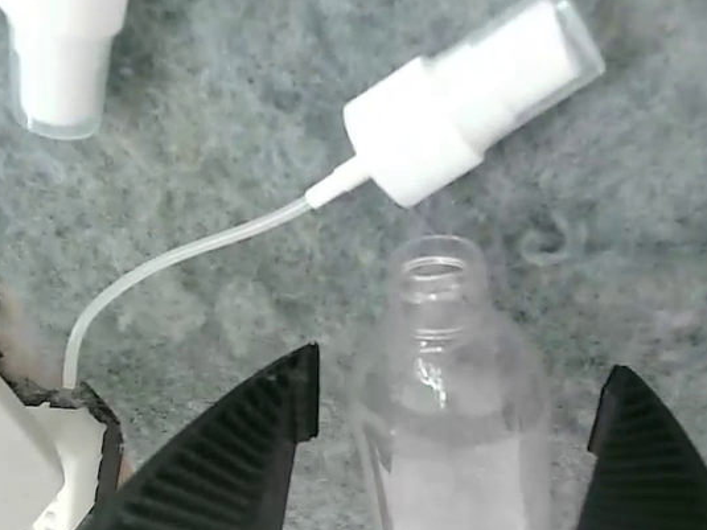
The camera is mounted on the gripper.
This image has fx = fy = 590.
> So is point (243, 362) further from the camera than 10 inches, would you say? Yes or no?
no
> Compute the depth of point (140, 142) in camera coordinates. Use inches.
5.6 inches
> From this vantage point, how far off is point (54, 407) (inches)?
7.6 inches
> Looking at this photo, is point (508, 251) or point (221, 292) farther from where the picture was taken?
point (221, 292)
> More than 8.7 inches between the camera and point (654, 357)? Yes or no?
no
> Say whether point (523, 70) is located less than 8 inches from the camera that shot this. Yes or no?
yes
